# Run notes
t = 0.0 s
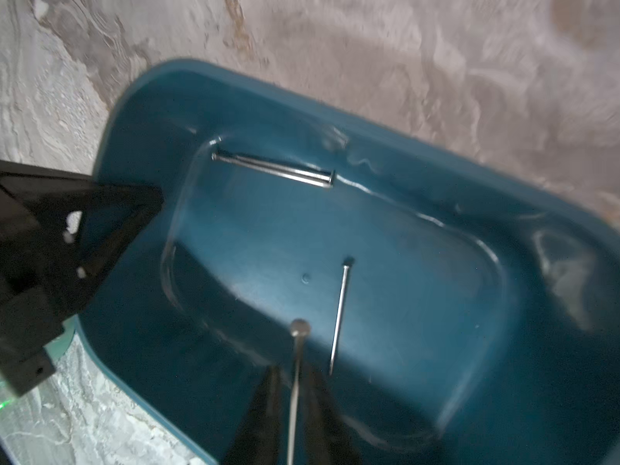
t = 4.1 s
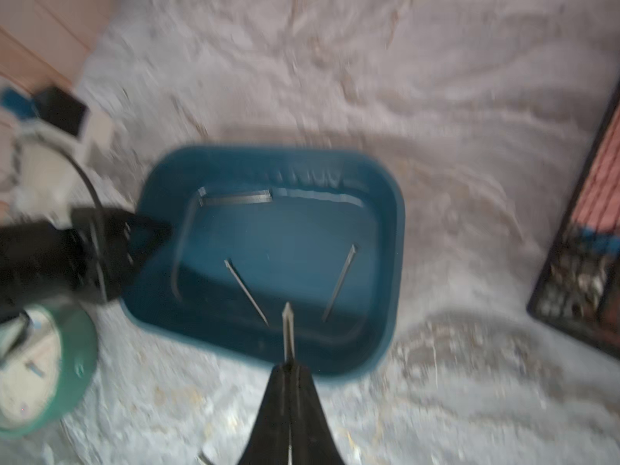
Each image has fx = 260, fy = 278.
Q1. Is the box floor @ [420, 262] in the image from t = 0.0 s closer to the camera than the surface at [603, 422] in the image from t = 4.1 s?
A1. yes

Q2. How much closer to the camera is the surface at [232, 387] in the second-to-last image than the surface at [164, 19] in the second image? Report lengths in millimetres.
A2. 245 millimeters

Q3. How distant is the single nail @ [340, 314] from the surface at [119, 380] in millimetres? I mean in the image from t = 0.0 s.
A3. 130 millimeters

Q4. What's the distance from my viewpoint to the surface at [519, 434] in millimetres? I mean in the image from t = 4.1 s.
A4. 203 millimeters

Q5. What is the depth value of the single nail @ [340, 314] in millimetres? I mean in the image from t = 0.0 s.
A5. 171 millimeters

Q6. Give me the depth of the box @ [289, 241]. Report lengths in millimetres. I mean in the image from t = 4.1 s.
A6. 273 millimeters

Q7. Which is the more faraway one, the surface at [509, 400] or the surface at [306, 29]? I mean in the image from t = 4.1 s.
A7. the surface at [306, 29]

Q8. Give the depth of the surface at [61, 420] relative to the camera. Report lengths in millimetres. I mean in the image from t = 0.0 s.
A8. 255 millimeters

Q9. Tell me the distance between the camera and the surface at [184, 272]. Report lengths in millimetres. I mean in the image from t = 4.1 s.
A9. 292 millimeters

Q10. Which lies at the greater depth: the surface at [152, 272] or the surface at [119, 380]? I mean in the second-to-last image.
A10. the surface at [152, 272]

